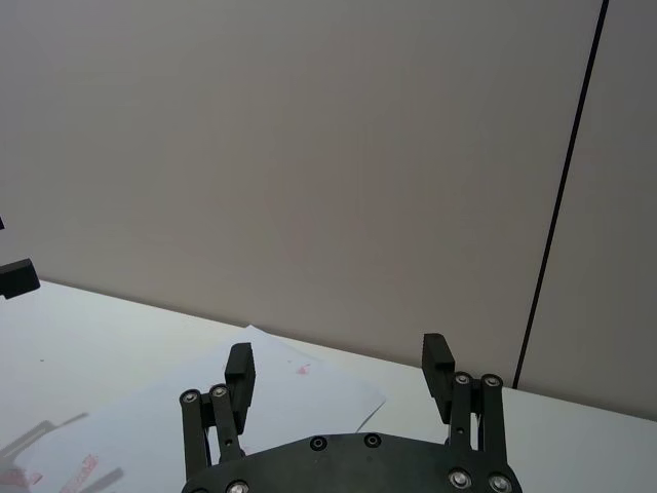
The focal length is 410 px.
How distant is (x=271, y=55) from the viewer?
44.5 cm

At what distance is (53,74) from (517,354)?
0.683m

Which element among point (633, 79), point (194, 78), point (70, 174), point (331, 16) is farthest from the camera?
point (70, 174)

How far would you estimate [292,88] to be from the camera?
1.470 feet

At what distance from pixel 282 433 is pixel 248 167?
29.8cm

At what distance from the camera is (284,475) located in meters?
0.098

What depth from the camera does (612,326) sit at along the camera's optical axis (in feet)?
1.362

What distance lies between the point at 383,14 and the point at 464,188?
194 millimetres

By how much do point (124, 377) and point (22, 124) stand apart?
1.324ft

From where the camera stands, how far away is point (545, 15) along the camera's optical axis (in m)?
0.362

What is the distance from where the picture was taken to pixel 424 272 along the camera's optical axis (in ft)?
1.505

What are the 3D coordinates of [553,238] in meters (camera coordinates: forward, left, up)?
(0.411, -0.229, 0.008)

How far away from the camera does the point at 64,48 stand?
51.7 cm

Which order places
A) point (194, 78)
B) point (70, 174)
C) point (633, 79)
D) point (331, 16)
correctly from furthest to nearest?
point (70, 174), point (194, 78), point (331, 16), point (633, 79)

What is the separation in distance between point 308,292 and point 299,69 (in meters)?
0.261

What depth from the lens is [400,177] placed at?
439 mm

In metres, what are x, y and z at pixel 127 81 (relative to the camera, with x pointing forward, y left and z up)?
(0.505, 0.256, 0.208)

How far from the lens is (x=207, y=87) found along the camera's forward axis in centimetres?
47.6

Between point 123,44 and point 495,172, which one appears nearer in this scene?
point 495,172

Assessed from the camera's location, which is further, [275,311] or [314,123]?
[275,311]

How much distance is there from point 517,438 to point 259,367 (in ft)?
0.921

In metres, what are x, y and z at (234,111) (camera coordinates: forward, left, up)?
(0.474, 0.113, 0.159)

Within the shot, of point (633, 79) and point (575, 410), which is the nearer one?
point (633, 79)
